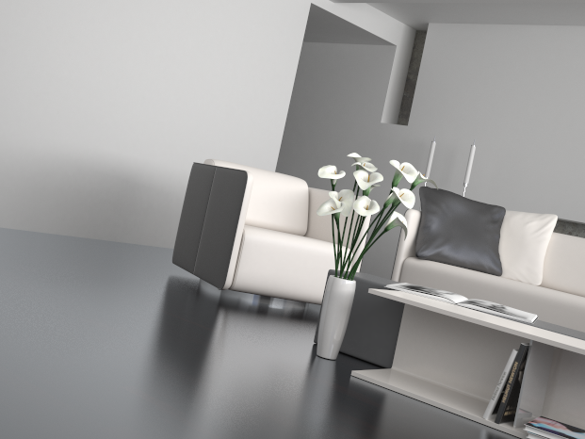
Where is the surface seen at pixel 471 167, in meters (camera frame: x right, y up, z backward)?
(1.53, 0.45, -7.21)

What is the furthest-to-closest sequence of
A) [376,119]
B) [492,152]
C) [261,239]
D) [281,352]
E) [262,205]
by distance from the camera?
[376,119]
[492,152]
[262,205]
[261,239]
[281,352]

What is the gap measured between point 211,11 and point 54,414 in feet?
15.9

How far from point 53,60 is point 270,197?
68.5 inches

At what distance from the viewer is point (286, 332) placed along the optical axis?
3656 mm

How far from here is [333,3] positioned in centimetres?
732

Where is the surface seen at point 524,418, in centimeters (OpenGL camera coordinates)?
(73, -63, -274)

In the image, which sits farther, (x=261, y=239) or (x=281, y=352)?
(x=261, y=239)

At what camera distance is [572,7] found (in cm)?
656

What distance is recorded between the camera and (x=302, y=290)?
4.34 metres

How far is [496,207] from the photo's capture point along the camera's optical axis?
524cm

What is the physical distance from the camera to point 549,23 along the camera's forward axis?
23.5 feet

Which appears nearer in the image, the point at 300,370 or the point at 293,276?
the point at 300,370

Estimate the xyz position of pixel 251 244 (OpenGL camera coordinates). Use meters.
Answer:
(-0.21, -0.12, -4.18)

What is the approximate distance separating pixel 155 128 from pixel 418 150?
2.88m

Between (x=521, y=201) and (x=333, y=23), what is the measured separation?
2.35m

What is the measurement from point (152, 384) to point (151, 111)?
13.0ft

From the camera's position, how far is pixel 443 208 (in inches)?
201

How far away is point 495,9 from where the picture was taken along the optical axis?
706cm

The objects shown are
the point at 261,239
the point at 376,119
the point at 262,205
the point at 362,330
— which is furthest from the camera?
the point at 376,119

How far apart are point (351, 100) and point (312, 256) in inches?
172

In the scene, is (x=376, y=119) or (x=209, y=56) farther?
(x=376, y=119)

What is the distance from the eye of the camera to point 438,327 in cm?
315
